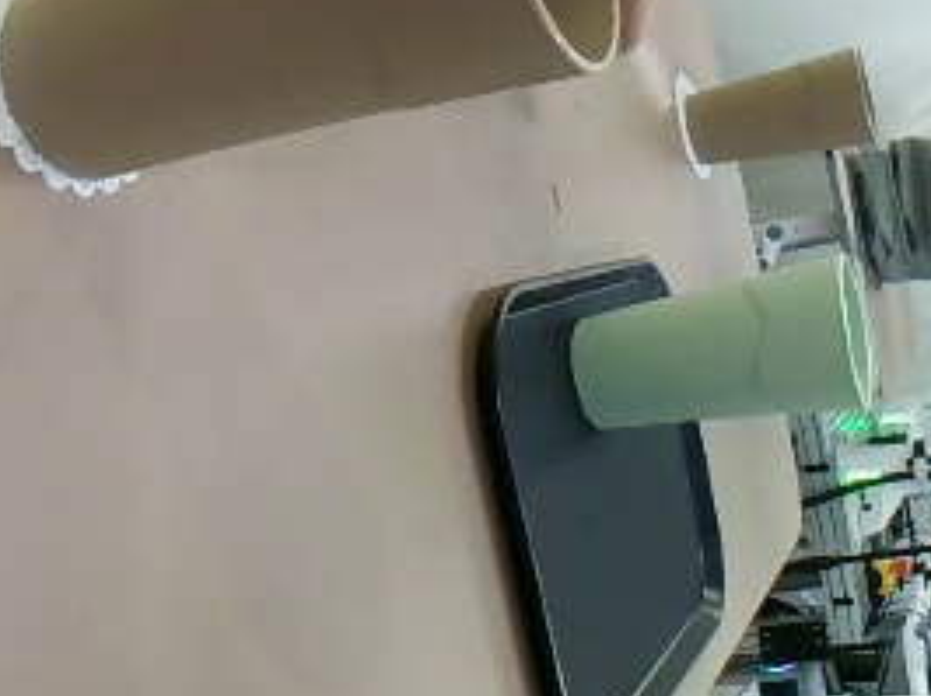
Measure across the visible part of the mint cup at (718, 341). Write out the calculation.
True size: about 6.6 cm
Endpoints: (712, 292), (729, 413)
Apparent size = sqrt((729 - 712)^2 + (413 - 292)^2) = 122 px
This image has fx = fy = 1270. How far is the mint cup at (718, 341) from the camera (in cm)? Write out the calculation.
Distance = focal length * true size / apparent size = 1270 * 6.6 / 122 = 68.7 cm
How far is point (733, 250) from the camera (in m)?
1.145
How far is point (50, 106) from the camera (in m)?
0.315
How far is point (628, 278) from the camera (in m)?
0.805
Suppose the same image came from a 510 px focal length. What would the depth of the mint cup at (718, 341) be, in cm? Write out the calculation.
Distance = focal length * true size / apparent size = 510 * 6.6 / 122 = 27.6 cm
